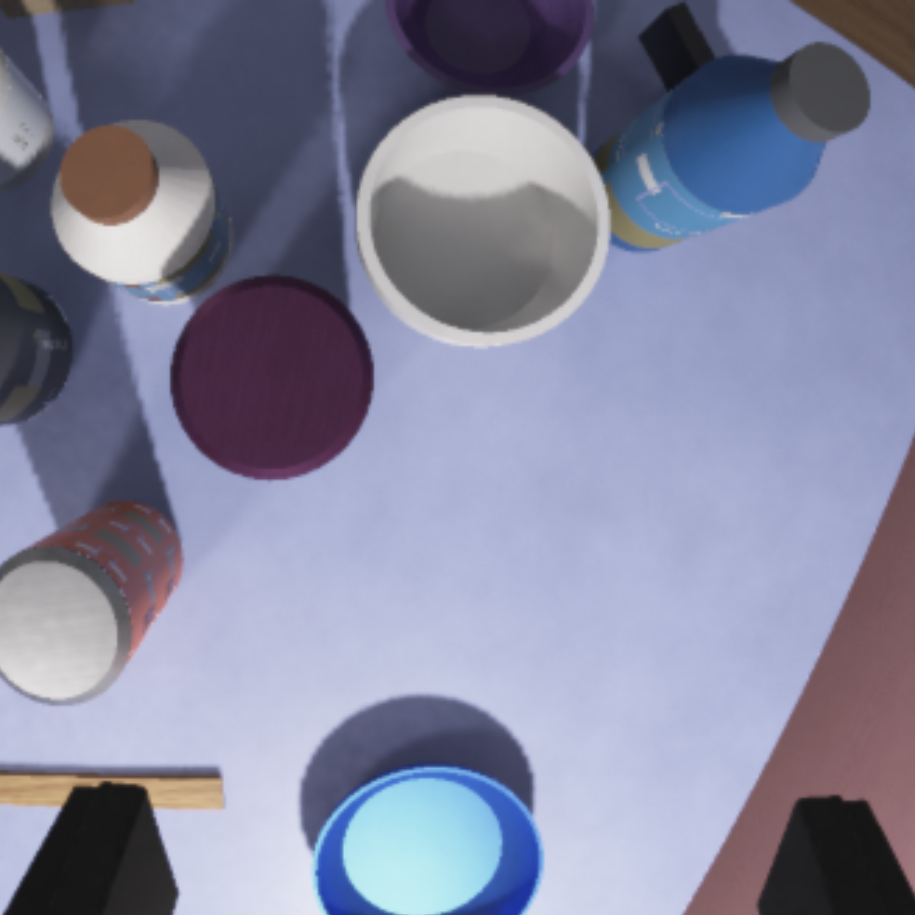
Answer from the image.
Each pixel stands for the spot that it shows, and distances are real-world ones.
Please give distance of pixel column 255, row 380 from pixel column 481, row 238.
16.1 centimeters
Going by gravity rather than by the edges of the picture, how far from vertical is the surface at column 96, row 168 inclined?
90°
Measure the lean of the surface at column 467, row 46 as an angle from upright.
90°
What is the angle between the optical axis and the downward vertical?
10°
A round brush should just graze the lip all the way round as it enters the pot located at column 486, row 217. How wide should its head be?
9.3 centimeters
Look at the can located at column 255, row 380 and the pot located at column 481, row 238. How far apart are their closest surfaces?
2.0 centimeters
